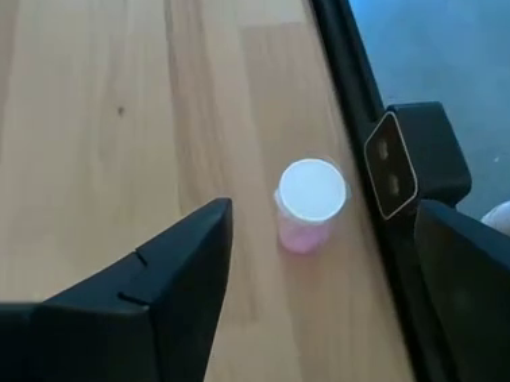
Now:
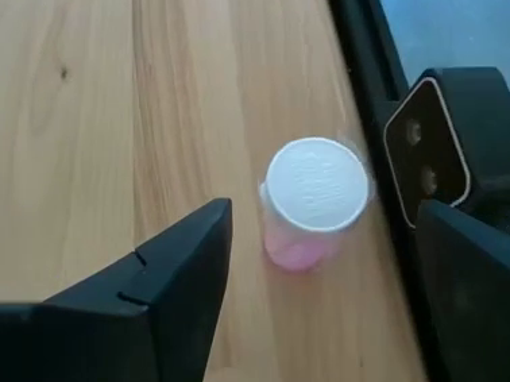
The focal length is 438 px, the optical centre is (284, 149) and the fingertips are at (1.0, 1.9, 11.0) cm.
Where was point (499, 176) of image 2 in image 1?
[437, 181]
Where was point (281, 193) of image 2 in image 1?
[288, 197]
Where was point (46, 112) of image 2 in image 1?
[109, 140]
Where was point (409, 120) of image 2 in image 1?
[380, 141]
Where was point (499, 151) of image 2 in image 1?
[438, 164]
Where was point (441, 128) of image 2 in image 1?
[399, 148]
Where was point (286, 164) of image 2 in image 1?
[291, 178]
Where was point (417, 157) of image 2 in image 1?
[386, 167]
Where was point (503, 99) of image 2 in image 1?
[443, 126]
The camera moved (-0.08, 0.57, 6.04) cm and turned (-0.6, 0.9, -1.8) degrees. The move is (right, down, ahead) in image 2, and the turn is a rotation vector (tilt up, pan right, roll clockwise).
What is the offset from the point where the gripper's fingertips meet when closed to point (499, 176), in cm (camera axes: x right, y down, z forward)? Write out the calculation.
Match in image 1: (437, 181)
Lens distortion: small
Without the rotation = (437, 181) rotated by (0.6, -0.9, 1.8) degrees = (428, 181)
Shift in x = 428 - 499 = -71 px
Pixels from centre = 428 - 284 = 144 px
Depth = (focal length * move right - pixels from centre * move ahead) / shift = (438 * (-0.08) - 144 * 6.04) / (-71) = (-35.04 - 869.76) / (-71) = -904.8 / (-71) = 12.7 cm
Right of the camera = (x - centre x) * depth / focal length = (499 - 284) * 12.7 / 438 = 6.2 cm
Down from the camera = (y - centre y) * depth / focal length = (176 - 149) * 12.7 / 438 = 0.8 cm
From the fingertips = (right, down, depth) - fingertips = (6.2, 0.8, 12.7) - (1.0, 1.9, 11.0) = (5.2, -1.1, 1.7) cm
Between the fingers? no
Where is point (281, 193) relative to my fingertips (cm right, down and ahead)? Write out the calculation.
Match in image 1: (288, 197)
Lens distortion: small
Without the rotation = (288, 197) rotated by (0.6, -0.9, 1.8) degrees = (280, 192)
Shift in x = 280 - 281 = -1 px, too small to triangulate
Depth by eye ≈ 11.4 cm
Right of the camera = (x - centre x) * depth / focal length = (281 - 284) * 11.4 / 438 = -0.1 cm
Down from the camera = (y - centre y) * depth / focal length = (193 - 149) * 11.4 / 438 = 1.1 cm
From the fingertips = (right, down, depth) - fingertips = (-0.1, 1.1, 11.4) - (1.0, 1.9, 11.0) = (-1.1, -0.8, 0.4) cm
Between the fingers? maybe
